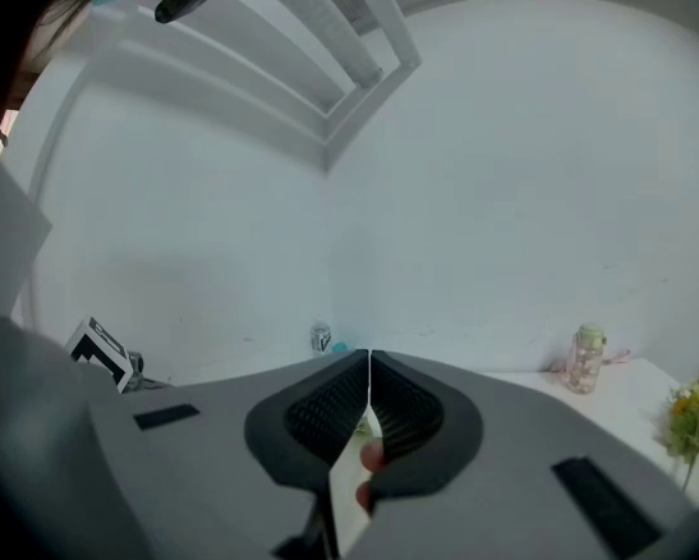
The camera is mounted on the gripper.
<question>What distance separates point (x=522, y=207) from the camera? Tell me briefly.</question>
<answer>The camera is separated from point (x=522, y=207) by 41.5 cm.</answer>
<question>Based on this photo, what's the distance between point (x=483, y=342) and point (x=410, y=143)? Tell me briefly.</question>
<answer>The estimated distance from point (x=410, y=143) to point (x=483, y=342) is 74.4 cm.</answer>
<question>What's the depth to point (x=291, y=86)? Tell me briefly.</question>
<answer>The distance from the camera to point (x=291, y=86) is 62.1 cm.</answer>
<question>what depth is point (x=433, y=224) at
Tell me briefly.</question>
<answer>The camera sees point (x=433, y=224) at a depth of 58.1 cm.</answer>
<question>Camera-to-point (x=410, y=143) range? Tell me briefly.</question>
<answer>Looking through the camera, point (x=410, y=143) is about 58.8 cm away.</answer>
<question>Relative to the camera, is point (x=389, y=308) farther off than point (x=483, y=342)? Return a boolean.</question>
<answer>True</answer>
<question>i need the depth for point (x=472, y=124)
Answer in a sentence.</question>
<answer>Relative to the camera, point (x=472, y=124) sits at a depth of 45.2 cm.</answer>
